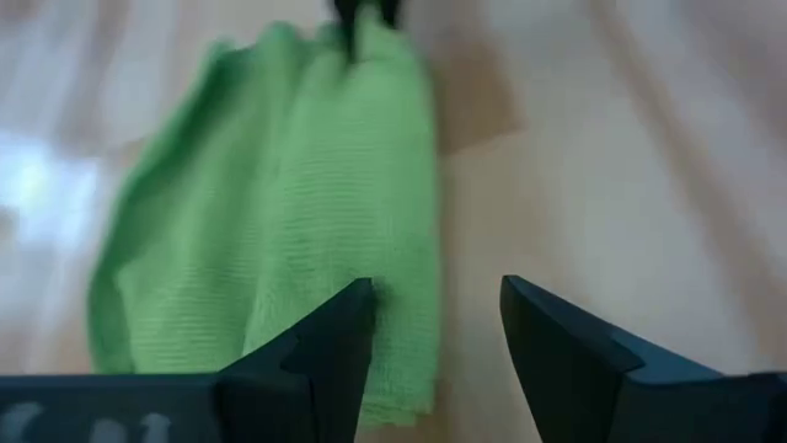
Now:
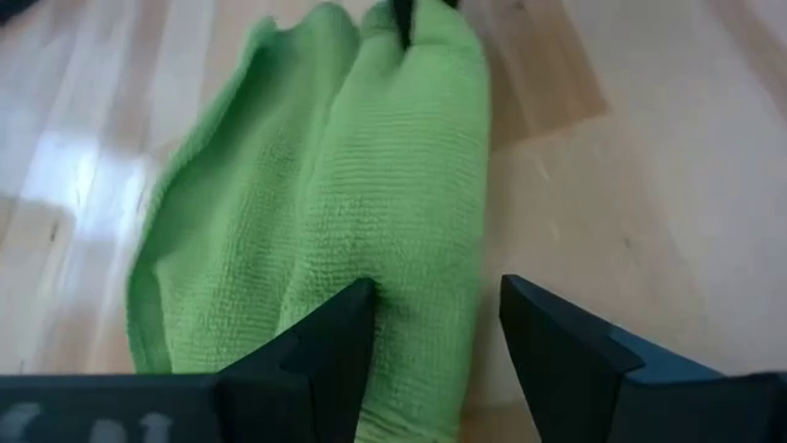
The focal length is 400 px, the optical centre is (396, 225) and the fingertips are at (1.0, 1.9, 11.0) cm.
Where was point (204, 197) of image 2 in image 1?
[167, 202]
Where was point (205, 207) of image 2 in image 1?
[169, 211]
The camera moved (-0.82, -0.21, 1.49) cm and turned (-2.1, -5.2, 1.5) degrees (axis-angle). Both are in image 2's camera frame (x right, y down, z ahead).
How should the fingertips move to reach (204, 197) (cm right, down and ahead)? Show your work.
Match in image 1: (167, 202)
Lens distortion: small
Corrected for the turn = (167, 202) rotated by (2.1, 5.2, -1.5) degrees = (212, 194)
Parallax in x = 212 - 204 = 8 px, too small to triangulate
Depth: about 15.0 cm
Right of the camera = (x - centre x) * depth / focal length = (204 - 396) * 15.0 / 400 = -7.2 cm
Down from the camera = (y - centre y) * depth / focal length = (197 - 225) * 15.0 / 400 = -1.1 cm
Offset = (right, down, depth) - fingertips = (-7.2, -1.1, 15.0) - (1.0, 1.9, 11.0) = (-8.2, -3.0, 4.0) cm
If I closed now, would that point be between the fingertips? no
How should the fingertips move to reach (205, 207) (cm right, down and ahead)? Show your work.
Match in image 1: (169, 211)
Lens distortion: small
Corrected for the turn = (169, 211) rotated by (2.1, 5.2, -1.5) degrees = (214, 202)
Parallax in x = 214 - 205 = 9 px, too small to triangulate
Depth: about 14.8 cm
Right of the camera = (x - centre x) * depth / focal length = (205 - 396) * 14.8 / 400 = -7.1 cm
Down from the camera = (y - centre y) * depth / focal length = (207 - 225) * 14.8 / 400 = -0.7 cm
Offset = (right, down, depth) - fingertips = (-7.1, -0.7, 14.8) - (1.0, 1.9, 11.0) = (-8.1, -2.6, 3.8) cm
If I closed now, would that point be between the fingertips? no
